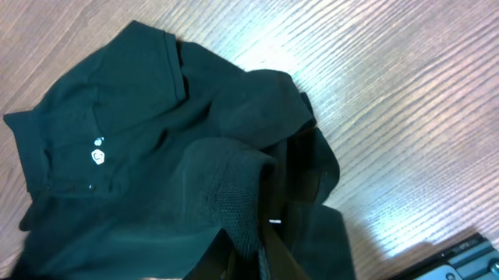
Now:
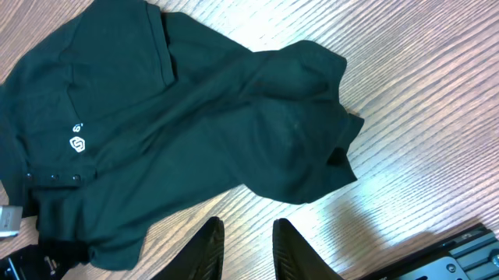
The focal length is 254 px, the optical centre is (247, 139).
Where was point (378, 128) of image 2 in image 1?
[371, 141]
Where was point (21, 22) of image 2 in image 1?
[58, 53]
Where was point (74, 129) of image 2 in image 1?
[96, 143]
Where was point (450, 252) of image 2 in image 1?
[449, 261]
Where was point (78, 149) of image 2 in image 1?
[98, 162]
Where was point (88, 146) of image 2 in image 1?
[107, 159]
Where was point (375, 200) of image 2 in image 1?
[372, 210]
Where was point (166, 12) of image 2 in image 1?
[181, 41]
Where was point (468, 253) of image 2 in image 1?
[467, 262]
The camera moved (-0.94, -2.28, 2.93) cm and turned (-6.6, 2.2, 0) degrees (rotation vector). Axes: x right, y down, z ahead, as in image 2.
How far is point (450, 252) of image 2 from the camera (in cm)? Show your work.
Match in image 1: (449, 261)
Lens distortion: small
With the camera's turn undone = (449, 261) rotated by (6.6, -2.2, 0) degrees = (425, 224)
Parallax in y = 224 − 252 = -28 px
Pixels from centre = 224 − 139 = 85 px
Depth = (focal length × move down − pixels from centre × move ahead) / parallax = (254 × (-2.28) − 85 × 2.93) / (-28) = (-579.12 − 249.05) / (-28) = -828.17 / (-28) = 29.6 cm
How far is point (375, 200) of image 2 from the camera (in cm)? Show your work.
Match in image 1: (372, 210)
Lens distortion: small
With the camera's turn undone = (372, 210) rotated by (6.6, -2.2, 0) degrees = (357, 178)
Parallax in y = 178 − 200 = -22 px
Pixels from centre = 178 − 139 = 39 px
Depth = (focal length × move down − pixels from centre × move ahead) / parallax = (254 × (-2.28) − 39 × 2.93) / (-22) = (-579.12 − 114.27) / (-22) = -693.39 / (-22) = 31.5 cm
